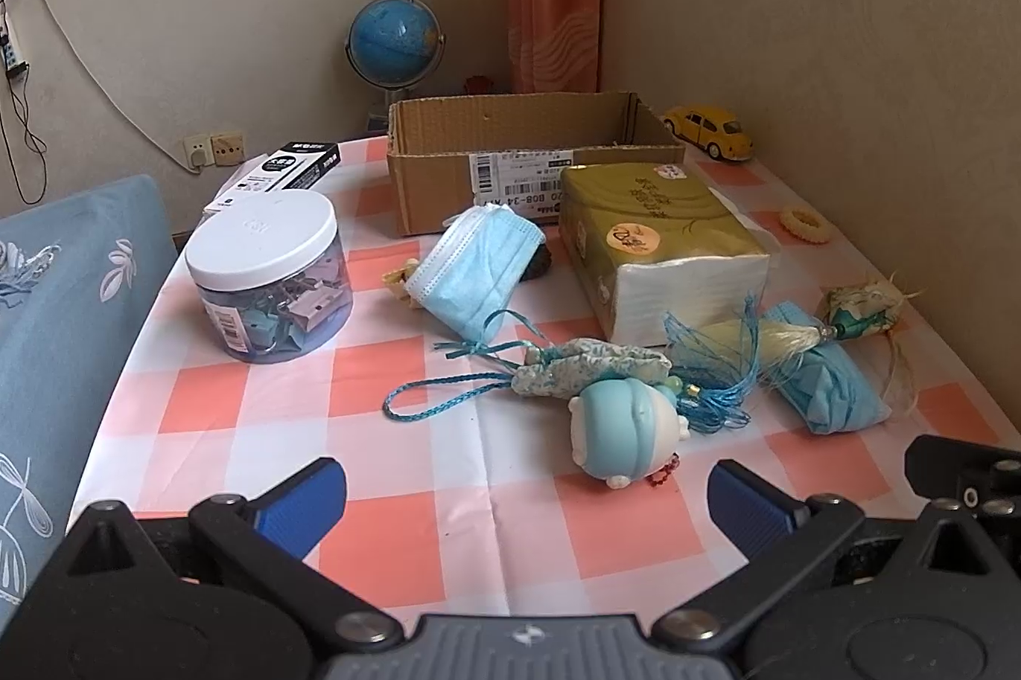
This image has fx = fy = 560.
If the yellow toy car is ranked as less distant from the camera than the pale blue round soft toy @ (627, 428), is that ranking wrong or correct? wrong
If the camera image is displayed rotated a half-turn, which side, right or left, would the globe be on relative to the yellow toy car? right
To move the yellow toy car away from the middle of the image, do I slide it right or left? right
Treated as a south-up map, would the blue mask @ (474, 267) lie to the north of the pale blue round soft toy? no
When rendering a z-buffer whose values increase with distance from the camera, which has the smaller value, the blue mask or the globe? the blue mask
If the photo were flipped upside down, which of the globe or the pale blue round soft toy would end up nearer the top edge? the pale blue round soft toy
